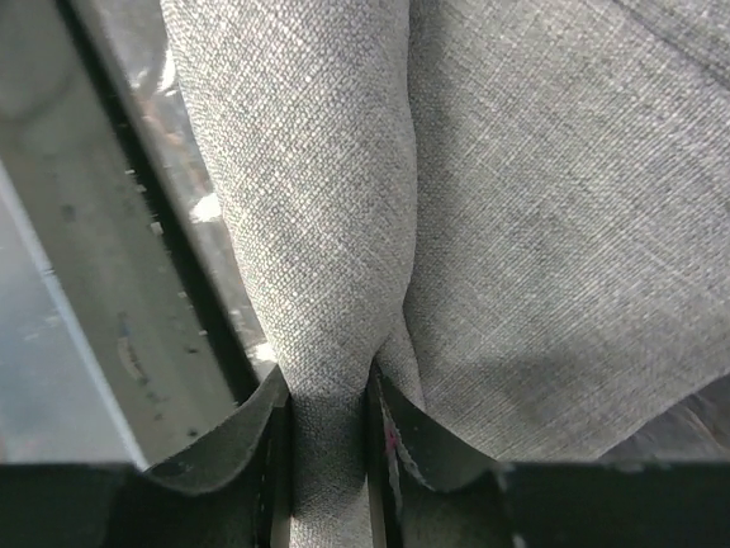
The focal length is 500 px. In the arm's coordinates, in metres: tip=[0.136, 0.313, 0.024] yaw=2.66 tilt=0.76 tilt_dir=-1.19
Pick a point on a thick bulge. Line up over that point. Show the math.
Thick bulge: pixel (295, 85)
Going straight down, the gripper lands at: (354, 358)
Error right in the image: about 0.013 m, ignoring height (the point only appears left of the landing spot because of the viewpoint)
Error up in the image: about 0.079 m
Image right, in the arm's axes = (cos(yaw), sin(yaw)) = (cos(2.66), sin(2.66)) = (-0.886, 0.463)
Image up, in the arm's axes = (-sin(yaw), cos(yaw)) = (-0.463, -0.886)
Move = error right * image right + error up * image up = 0.013 * (-0.886, 0.463) + 0.079 * (-0.463, -0.886) = (-0.048, -0.064) m
Target = tip + move = (0.136, 0.313) + (-0.048, -0.064) = (0.088, 0.249) m
Length of the move = sqrt((-0.048)^2 + (-0.064)^2) = 0.080 m
Lined up before moving (within 0.02 m)? 0.080 >= 0.02, so no
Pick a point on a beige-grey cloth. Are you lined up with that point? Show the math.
Beige-grey cloth: pixel (482, 193)
Going straight down, the gripper lands at: (354, 358)
Error right in the image: about 0.037 m
Error up in the image: about 0.055 m
Image right, in the arm's axes = (cos(yaw), sin(yaw)) = (cos(2.66), sin(2.66)) = (-0.886, 0.463)
Image up, in the arm's axes = (-sin(yaw), cos(yaw)) = (-0.463, -0.886)
Move = error right * image right + error up * image up = 0.037 * (-0.886, 0.463) + 0.055 * (-0.463, -0.886) = (-0.058, -0.032) m
Target = tip + move = (0.136, 0.313) + (-0.058, -0.032) = (0.078, 0.281) m
Length of the move = sqrt((-0.058)^2 + (-0.032)^2) = 0.066 m
Lined up (within 0.02 m)? 0.066 >= 0.02, so no
